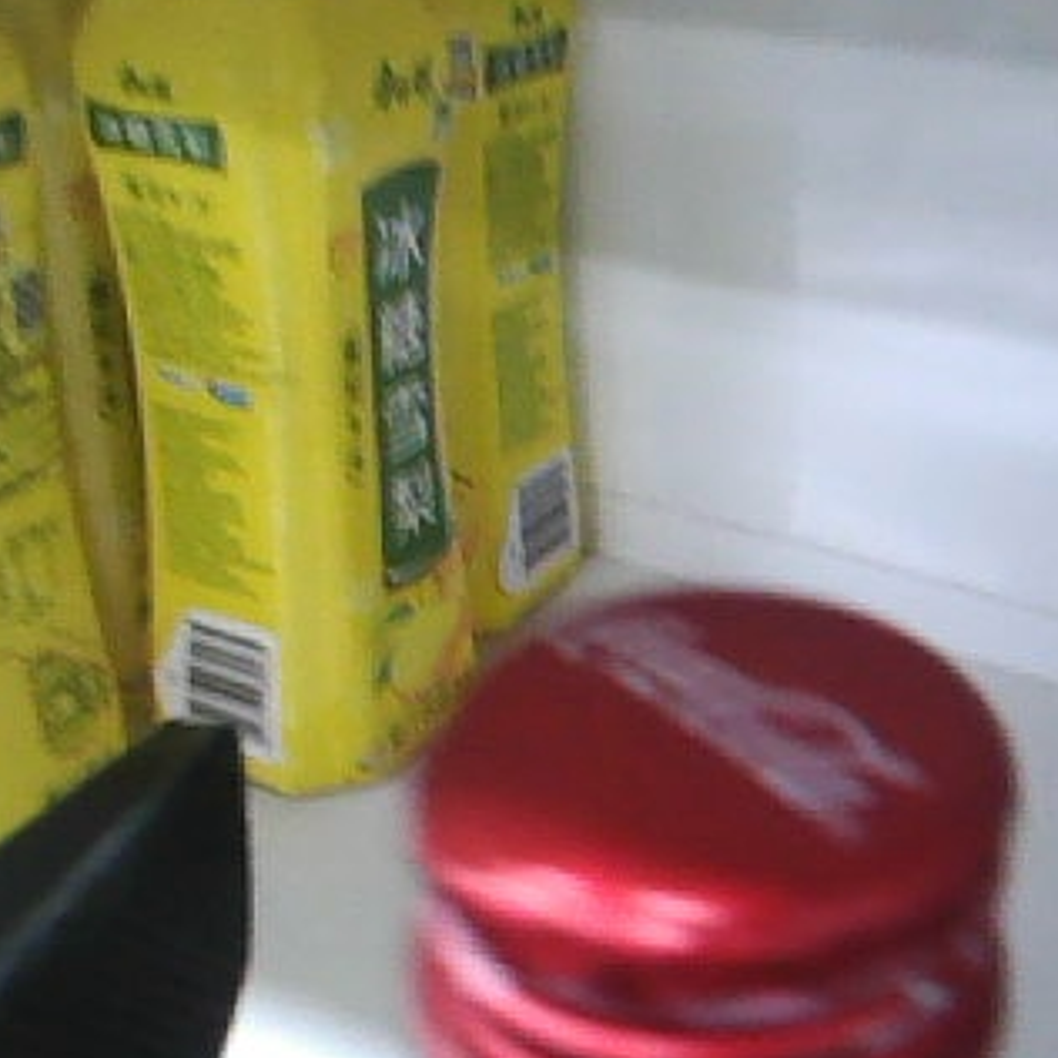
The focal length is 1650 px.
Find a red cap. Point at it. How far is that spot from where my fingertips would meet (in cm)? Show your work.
Where the fingertips would meet: pixel (762, 853), depth ≈ 12.0 cm
Red cap: pixel (714, 815), depth ≈ 8.6 cm
Ahead = object depth − fingertip depth = 8.6 − 12.0 = -3.4 cm
Right of the fingertips ≈ -0.3 cm
Down from the fingertips ≈ -1.0 cm
Distance = √(ahead² + right² + down²) = √((-3.4)² + (-0.3)² + (-1.0)²) = 3.6 cm
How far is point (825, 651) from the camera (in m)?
0.099
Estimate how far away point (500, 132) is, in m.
0.364
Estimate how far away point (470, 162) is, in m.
0.353
